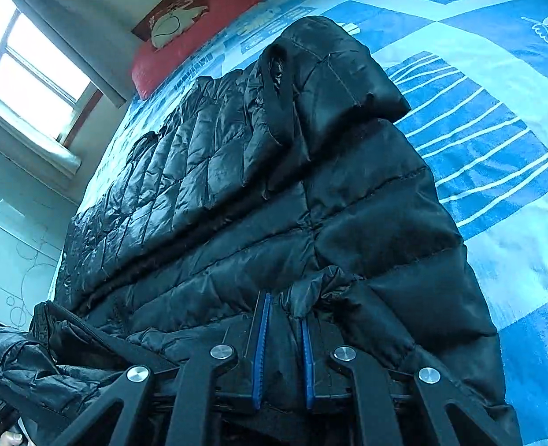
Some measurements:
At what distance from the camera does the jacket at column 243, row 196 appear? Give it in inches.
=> approx. 6.5 inches
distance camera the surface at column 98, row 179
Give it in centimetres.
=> approx. 82.0 centimetres
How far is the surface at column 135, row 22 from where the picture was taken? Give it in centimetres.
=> approx. 114.9 centimetres
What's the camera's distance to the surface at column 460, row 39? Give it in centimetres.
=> approx. 13.4 centimetres
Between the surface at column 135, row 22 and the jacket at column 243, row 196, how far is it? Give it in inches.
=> approx. 69.8 inches
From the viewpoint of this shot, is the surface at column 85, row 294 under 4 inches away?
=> no
